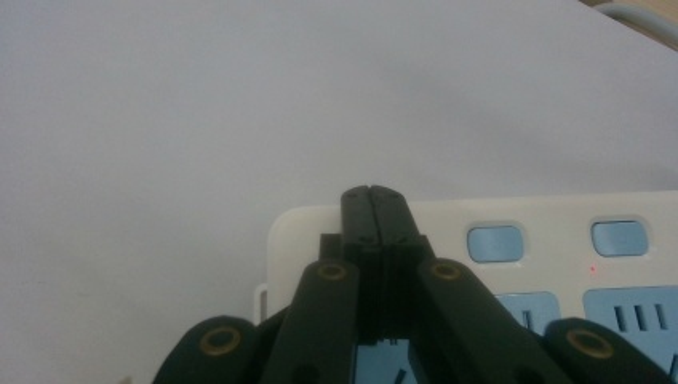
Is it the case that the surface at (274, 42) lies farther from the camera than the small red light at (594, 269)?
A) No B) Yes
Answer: B) Yes
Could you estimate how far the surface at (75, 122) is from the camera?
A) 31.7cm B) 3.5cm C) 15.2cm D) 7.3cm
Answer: C) 15.2cm
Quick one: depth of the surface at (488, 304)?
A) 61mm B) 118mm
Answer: A) 61mm
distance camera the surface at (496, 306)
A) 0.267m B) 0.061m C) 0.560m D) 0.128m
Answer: B) 0.061m
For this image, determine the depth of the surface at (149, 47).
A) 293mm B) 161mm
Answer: B) 161mm
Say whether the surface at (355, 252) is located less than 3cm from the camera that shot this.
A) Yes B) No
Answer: B) No
